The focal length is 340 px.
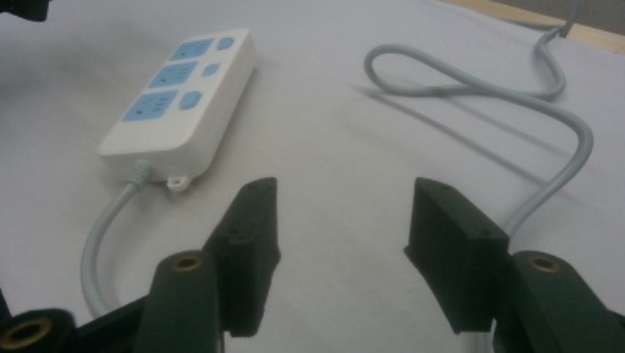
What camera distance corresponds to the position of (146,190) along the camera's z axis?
9.23 inches

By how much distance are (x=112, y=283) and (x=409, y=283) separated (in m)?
0.17

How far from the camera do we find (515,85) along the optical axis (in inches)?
11.99

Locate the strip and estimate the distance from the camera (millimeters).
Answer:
[182, 90], 254 millimeters

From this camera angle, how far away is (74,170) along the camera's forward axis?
250 millimetres

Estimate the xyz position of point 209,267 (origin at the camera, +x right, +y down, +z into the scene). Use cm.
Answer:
(-2.0, 1.8, 6.7)

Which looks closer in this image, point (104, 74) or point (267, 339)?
point (267, 339)

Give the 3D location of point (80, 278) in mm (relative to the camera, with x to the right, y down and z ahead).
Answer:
(-119, 53, 175)

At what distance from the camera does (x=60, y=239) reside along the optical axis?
210 mm

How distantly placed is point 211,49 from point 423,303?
259 mm

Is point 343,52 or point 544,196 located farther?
point 343,52

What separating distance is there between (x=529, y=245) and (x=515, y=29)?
28.8 cm

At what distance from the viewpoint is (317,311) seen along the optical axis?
0.18m

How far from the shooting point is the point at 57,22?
16.47 inches

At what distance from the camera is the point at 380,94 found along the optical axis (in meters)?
0.30

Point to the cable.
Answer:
[486,88]

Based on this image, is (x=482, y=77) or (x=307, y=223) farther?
(x=482, y=77)

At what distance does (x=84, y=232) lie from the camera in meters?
0.21

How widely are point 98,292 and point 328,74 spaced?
252mm
